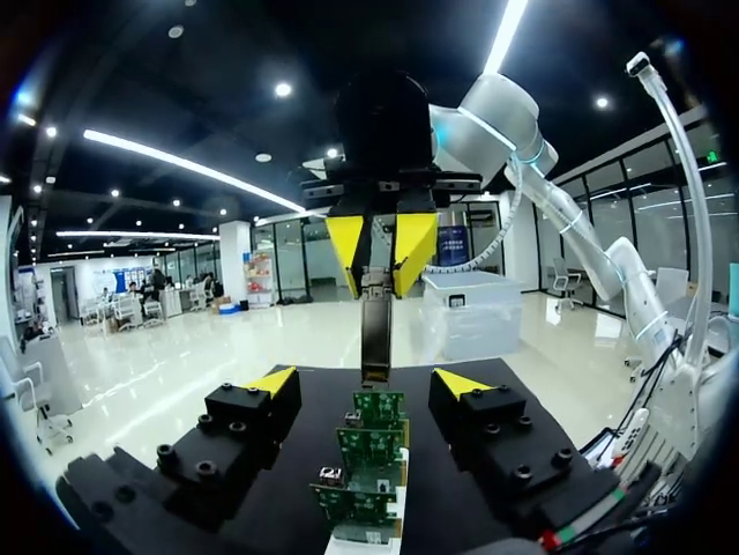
Prompt: Tell me the depth offset from the surface at (397, 463) to the surface at (261, 208). [meters] Just the number.
Response: 5.13

Prompt: Distance of the module at (373, 330) from the lens, in meters? Just the number.
Response: 0.11

Prompt: how far between the module at (373, 330) and the surface at (397, 463)
[meters] Just the number.
Response: 0.19

Prompt: Guess how far the surface at (243, 261) is from the lens. [meters] Just the number.
Response: 5.62

Prompt: Which object, the surface at (508, 239) or the surface at (493, 426), has more distance to the camera?
Response: surface at (508, 239)

Prompt: Distance from camera to the surface at (452, 349): does it exceed 4 metres? (Y/N)
Response: N.

Prompt: Camera-to-surface at (349, 317) range, in meters? Just the number.
Response: 4.53

Prompt: How far is the surface at (349, 317) away from the surface at (243, 261), in meters? Just the number.
Response: 3.30

